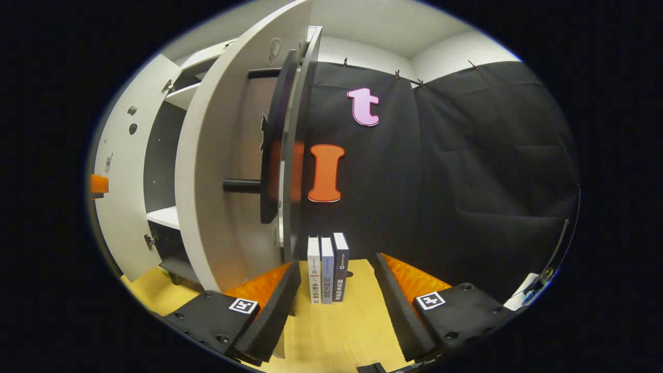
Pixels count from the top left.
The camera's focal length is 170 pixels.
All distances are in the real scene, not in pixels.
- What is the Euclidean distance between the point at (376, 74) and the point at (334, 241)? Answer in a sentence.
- The distance from the point at (376, 74) to the point at (334, 241) is 1142 mm.
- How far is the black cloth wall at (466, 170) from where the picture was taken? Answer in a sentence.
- The z-distance from the camera to the black cloth wall at (466, 170) is 602 mm.
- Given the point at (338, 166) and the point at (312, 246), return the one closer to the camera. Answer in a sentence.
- In the depth comparison of the point at (338, 166) and the point at (312, 246), the closer one is the point at (312, 246).
